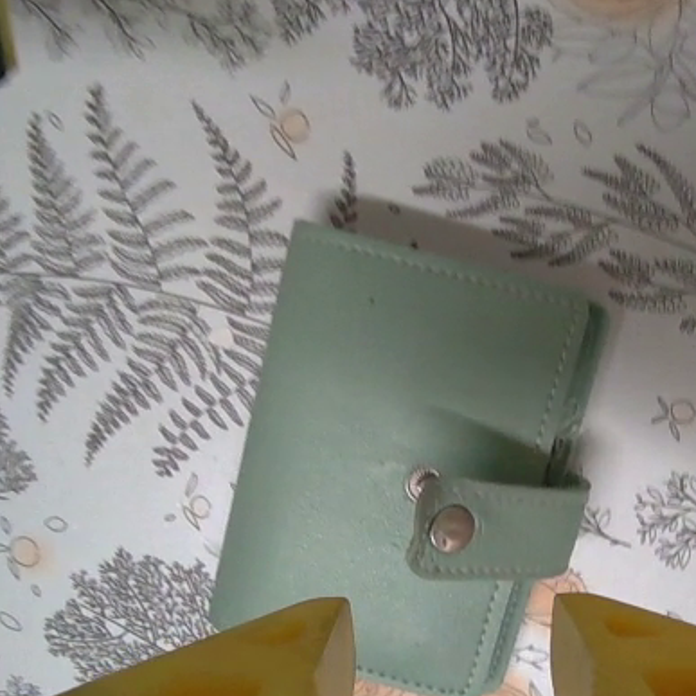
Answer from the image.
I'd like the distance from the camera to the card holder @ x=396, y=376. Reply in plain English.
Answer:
The estimated depth of the card holder @ x=396, y=376 from the camera is 16.3cm.
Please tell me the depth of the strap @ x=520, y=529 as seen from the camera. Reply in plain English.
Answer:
The strap @ x=520, y=529 is at a depth of 14.9cm.
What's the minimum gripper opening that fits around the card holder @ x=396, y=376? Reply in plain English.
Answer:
The span of the card holder @ x=396, y=376 from edge to edge is 8.2cm.
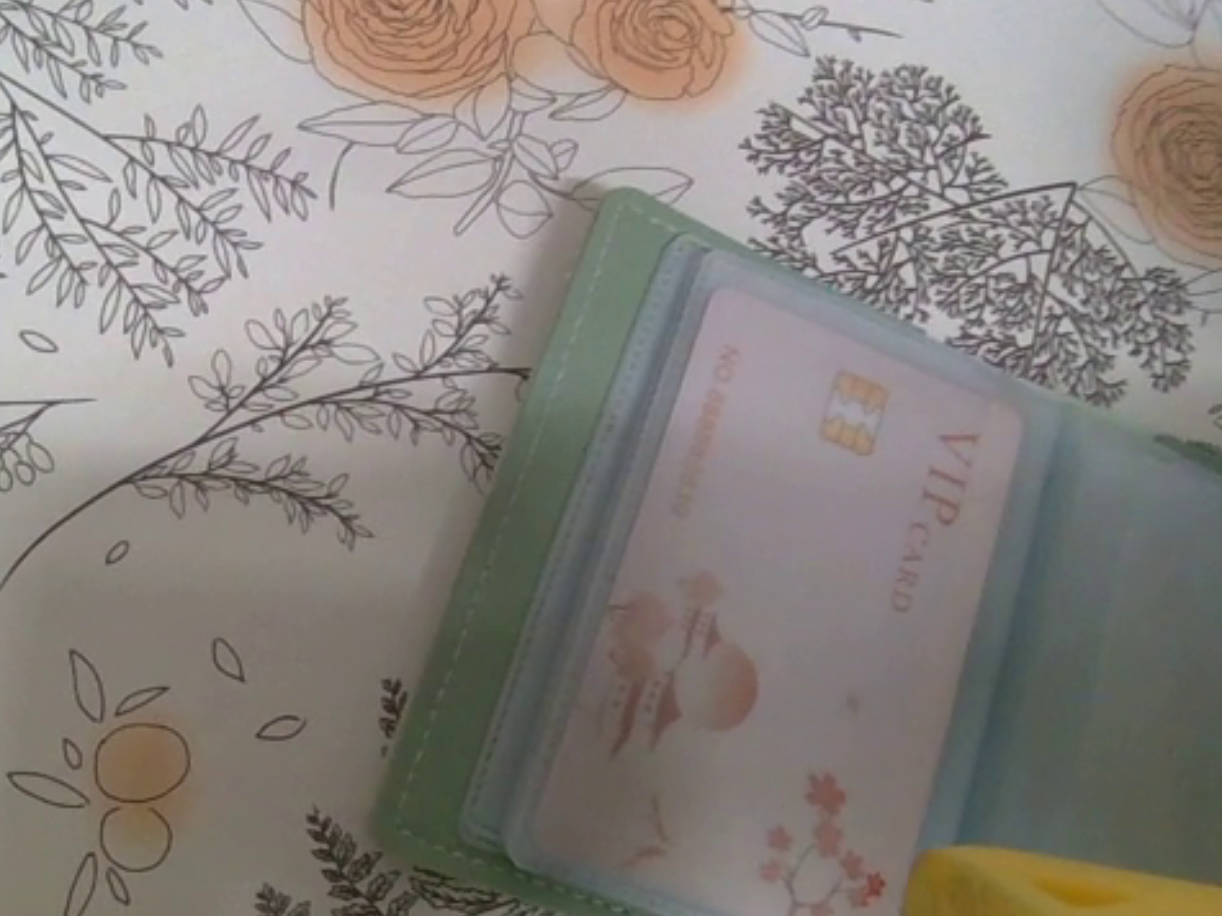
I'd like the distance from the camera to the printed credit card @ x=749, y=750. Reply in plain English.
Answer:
The estimated depth of the printed credit card @ x=749, y=750 from the camera is 14.2cm.
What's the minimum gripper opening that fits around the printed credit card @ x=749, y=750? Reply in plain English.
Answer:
The span of the printed credit card @ x=749, y=750 from edge to edge is 5.3cm.
